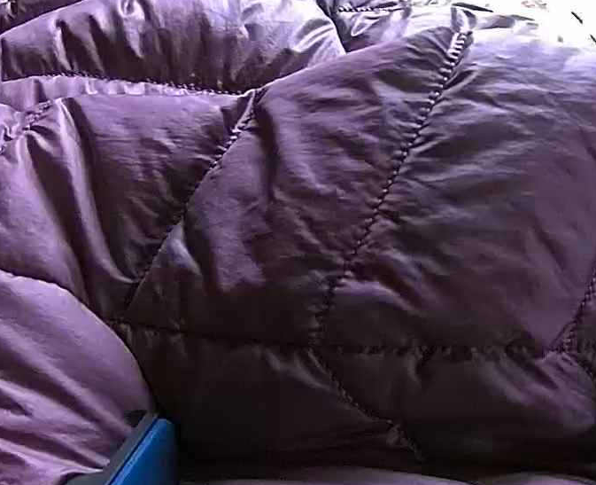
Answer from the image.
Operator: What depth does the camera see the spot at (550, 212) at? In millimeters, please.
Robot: 92 mm
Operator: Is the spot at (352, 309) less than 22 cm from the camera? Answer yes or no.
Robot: yes
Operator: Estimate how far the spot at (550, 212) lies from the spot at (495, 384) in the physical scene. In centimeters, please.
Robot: 3.3 cm
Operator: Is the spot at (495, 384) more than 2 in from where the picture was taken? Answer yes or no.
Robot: yes
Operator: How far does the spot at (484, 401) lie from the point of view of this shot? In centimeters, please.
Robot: 8.8 cm
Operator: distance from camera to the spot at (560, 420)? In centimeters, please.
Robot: 8.7 cm
